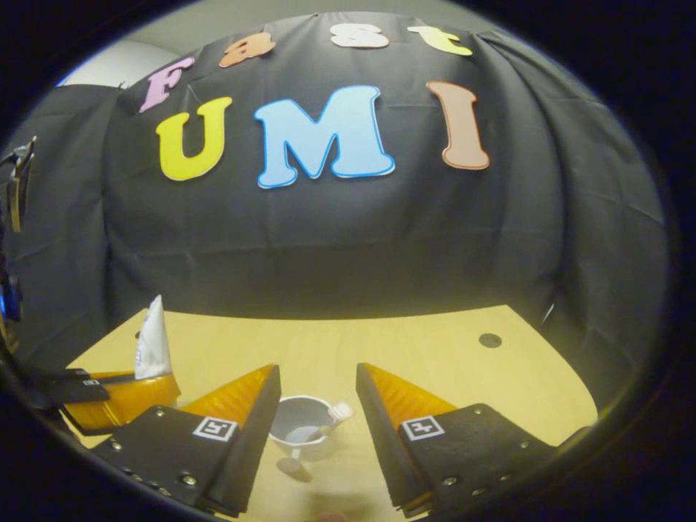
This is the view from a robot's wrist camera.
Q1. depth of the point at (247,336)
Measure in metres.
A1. Somewhere near 0.447 metres.

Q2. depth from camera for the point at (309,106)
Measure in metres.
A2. Somewhere near 0.500 metres.

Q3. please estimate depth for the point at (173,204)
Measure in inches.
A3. About 23.3 inches.

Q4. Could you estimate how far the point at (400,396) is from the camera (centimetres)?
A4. 9.8 centimetres.

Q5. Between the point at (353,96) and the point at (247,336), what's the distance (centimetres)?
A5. Somewhere around 72.6 centimetres.

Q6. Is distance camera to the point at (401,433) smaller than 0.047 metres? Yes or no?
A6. no

